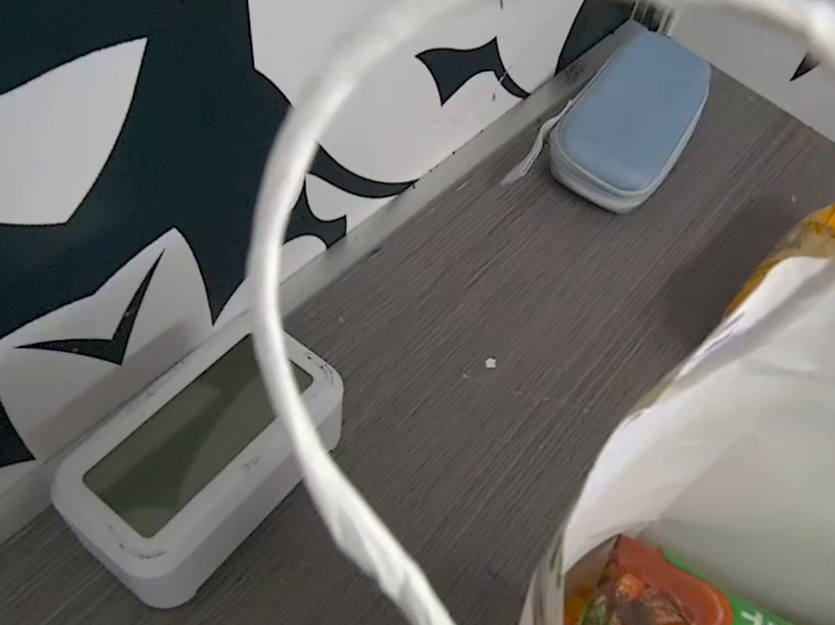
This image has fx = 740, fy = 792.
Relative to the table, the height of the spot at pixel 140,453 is 47 mm.
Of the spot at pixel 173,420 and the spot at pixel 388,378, the spot at pixel 388,378 is lower.
